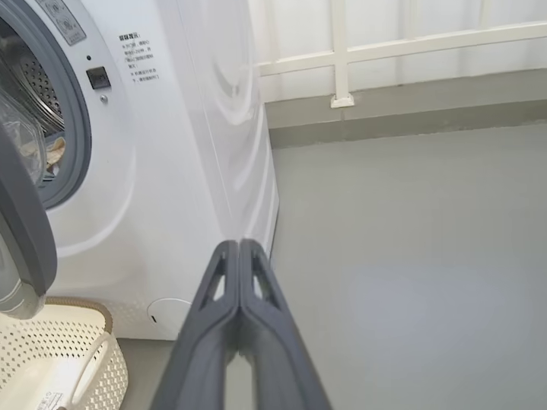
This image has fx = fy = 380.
1. Assess if the big white box-shaped washing machine at (165, 184) is at a larger distance from the camera than the spot at pixel (281, 208).
A. Yes
B. No
B
2. If you stretched a string from the spot at pixel (215, 55) straight to the big white box-shaped washing machine at (165, 184), how long would it be?
A. 26.0cm
B. 57.7cm
C. 17.5cm
D. 38.7cm
C
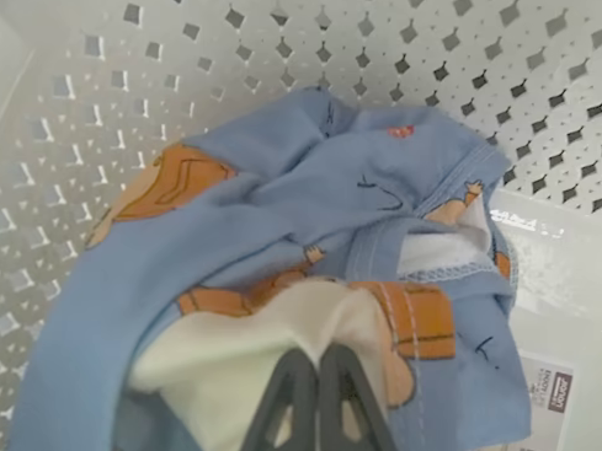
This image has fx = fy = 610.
3. Assess if the spot at pixel (577, 130) is at a larger distance from the camera than the clothes at (288, 235).
A. No
B. Yes
B
4. If you stretched a string from the clothes at (288, 235) straight to the paper label at (547, 446), how long would it be?
A. 13.9cm
B. 56.1cm
C. 6.9cm
D. 27.9cm
A
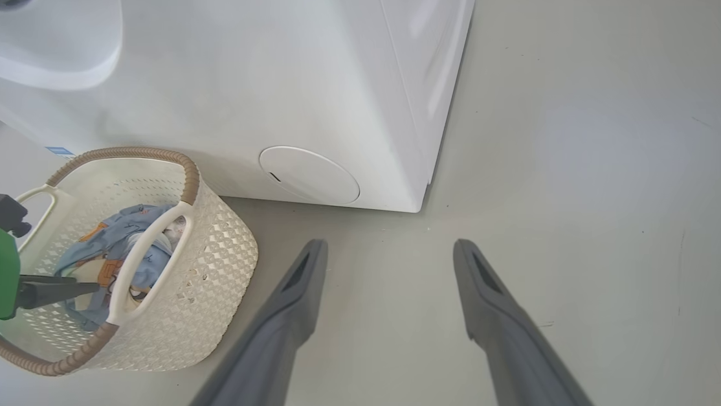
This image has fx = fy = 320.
5. Assess if the spot at pixel (347, 348) is at a larger distance from the camera than the washing machine at (257, 81).
A. Yes
B. No
A
6. If you stretched a string from the spot at pixel (538, 112) straight to the washing machine at (257, 81), how long would it be?
A. 14.2cm
B. 30.3cm
B
